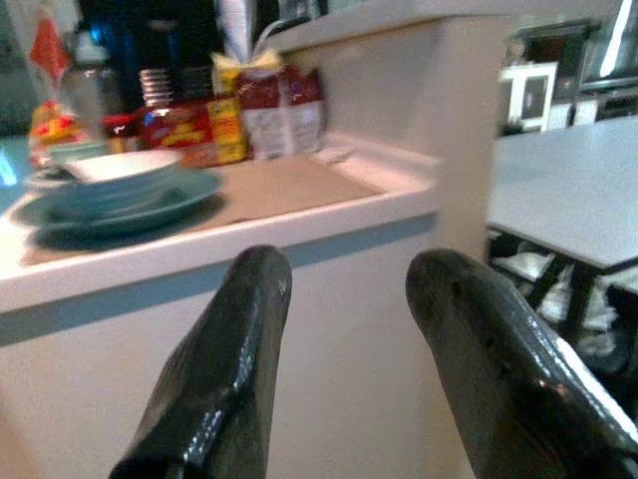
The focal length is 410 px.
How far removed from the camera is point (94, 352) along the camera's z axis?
1.440 feet

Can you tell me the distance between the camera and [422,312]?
0.314ft

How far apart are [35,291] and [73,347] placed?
8.3 cm

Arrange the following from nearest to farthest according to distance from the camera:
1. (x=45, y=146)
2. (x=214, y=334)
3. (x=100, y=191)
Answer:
(x=214, y=334) → (x=100, y=191) → (x=45, y=146)

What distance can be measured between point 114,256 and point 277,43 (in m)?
0.667

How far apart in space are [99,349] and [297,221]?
0.848ft

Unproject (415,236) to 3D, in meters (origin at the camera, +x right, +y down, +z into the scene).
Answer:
(0.131, 0.003, 0.557)

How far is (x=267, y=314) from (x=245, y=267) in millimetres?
17

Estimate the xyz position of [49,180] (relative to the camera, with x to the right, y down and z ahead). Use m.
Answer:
(-0.288, -0.057, 0.431)

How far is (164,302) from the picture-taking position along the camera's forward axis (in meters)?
0.450

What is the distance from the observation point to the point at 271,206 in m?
0.504

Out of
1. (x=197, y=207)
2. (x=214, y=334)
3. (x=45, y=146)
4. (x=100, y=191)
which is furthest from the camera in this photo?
(x=45, y=146)

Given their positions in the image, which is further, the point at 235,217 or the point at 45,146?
the point at 45,146

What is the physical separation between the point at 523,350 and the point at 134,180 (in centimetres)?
42.4

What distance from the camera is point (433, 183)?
53.3cm

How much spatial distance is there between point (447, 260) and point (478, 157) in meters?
0.500

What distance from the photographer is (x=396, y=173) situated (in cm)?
59.3

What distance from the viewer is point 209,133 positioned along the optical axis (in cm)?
74.0

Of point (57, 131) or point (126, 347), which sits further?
point (57, 131)

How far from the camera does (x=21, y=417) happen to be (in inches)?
17.16

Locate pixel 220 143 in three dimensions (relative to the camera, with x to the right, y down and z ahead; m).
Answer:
(-0.183, -0.168, 0.753)

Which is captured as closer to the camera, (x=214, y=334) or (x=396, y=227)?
(x=214, y=334)

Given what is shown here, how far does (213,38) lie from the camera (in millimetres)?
888
